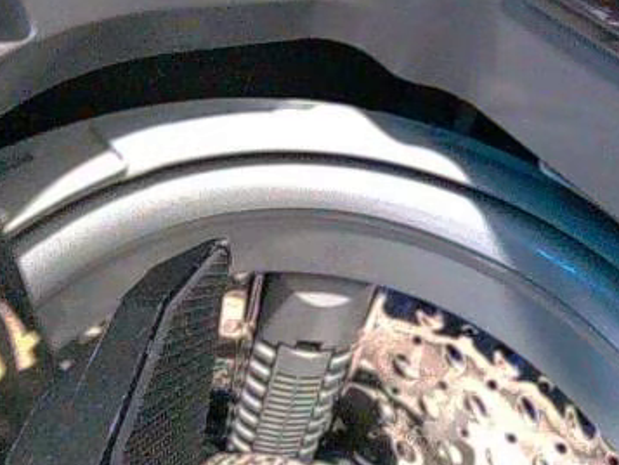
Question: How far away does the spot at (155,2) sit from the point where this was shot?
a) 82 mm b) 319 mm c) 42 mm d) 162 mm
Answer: b) 319 mm

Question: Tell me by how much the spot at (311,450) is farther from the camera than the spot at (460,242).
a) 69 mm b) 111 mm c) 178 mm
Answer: c) 178 mm

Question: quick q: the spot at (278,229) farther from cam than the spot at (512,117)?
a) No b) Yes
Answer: b) Yes

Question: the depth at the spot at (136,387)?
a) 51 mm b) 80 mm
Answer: b) 80 mm

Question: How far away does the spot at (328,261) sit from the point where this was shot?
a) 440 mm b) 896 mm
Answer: a) 440 mm

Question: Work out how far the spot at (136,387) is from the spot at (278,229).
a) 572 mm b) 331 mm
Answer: b) 331 mm

